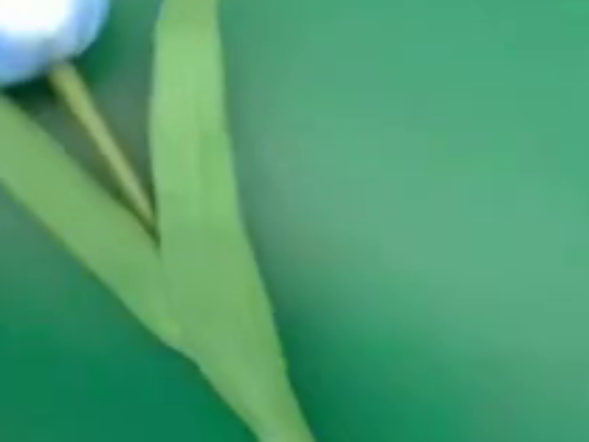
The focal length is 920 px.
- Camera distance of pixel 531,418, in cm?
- 21.9 centimeters.
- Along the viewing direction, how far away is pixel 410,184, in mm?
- 224 millimeters.
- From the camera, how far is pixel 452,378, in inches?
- 8.7 inches.
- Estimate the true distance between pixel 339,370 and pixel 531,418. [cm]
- 4.9 centimeters.
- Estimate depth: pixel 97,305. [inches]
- 8.6 inches.
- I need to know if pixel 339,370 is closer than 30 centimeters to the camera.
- Yes.
